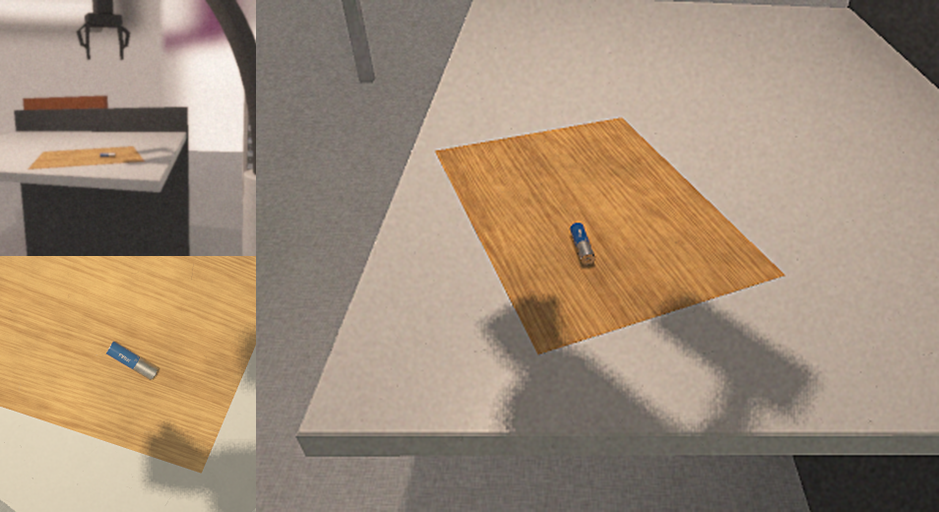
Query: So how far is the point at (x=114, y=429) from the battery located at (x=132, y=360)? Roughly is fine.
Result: About 75 millimetres.
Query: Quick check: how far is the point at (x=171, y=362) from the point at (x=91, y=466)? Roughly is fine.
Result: Close to 134 millimetres.
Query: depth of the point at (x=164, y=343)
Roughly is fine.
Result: Around 410 millimetres.
